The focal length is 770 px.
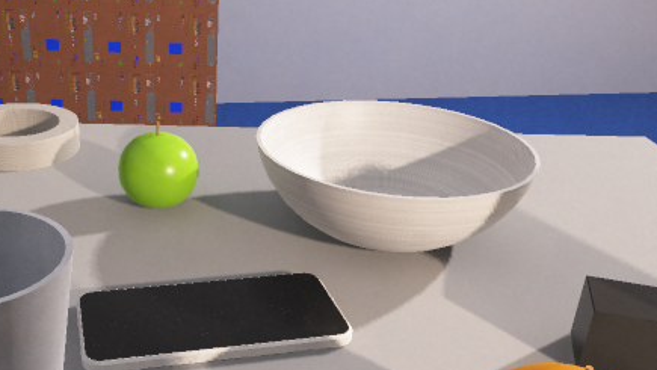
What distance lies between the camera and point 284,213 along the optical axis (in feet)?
1.90

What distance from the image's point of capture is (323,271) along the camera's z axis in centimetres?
50.5

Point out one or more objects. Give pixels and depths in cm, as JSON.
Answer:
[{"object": "block", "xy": [623, 329], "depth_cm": 41.5}, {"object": "phone", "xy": [207, 322], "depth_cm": 42.2}]

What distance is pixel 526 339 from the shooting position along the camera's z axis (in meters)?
0.46

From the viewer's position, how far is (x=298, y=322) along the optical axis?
16.99 inches

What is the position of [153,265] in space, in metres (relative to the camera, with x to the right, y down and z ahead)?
(-0.115, 0.052, 0.491)

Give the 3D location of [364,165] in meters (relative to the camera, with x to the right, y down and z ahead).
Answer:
(0.028, -0.015, 0.634)

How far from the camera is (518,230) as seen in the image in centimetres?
59.0

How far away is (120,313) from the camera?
0.42 meters

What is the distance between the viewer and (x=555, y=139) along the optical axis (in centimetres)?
79.0

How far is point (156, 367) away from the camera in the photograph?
1.288ft

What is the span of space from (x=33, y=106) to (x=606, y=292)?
1.672ft
